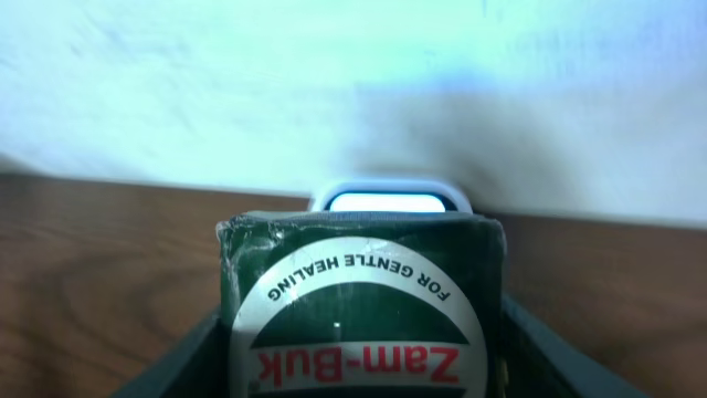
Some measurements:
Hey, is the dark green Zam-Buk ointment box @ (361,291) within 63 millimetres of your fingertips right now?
Yes

